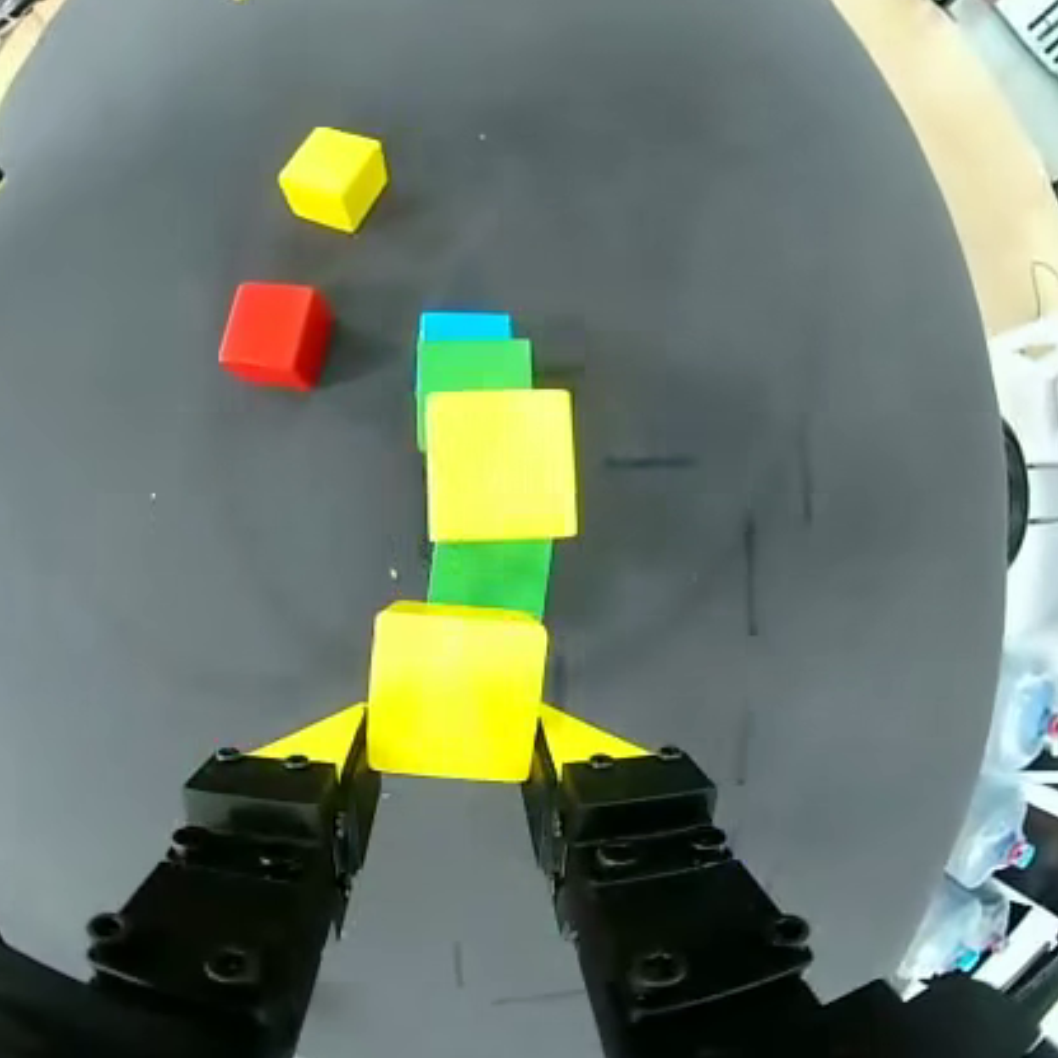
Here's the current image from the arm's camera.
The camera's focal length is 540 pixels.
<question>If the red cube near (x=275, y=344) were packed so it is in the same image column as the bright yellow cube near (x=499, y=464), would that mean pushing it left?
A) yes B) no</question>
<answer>B</answer>
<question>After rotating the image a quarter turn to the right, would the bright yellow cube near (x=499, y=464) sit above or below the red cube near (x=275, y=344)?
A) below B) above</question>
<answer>A</answer>
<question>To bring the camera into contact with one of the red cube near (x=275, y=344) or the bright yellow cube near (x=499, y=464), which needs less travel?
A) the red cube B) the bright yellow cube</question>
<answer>B</answer>
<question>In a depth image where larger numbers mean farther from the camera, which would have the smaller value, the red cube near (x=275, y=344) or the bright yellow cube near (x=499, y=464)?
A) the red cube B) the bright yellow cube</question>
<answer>B</answer>
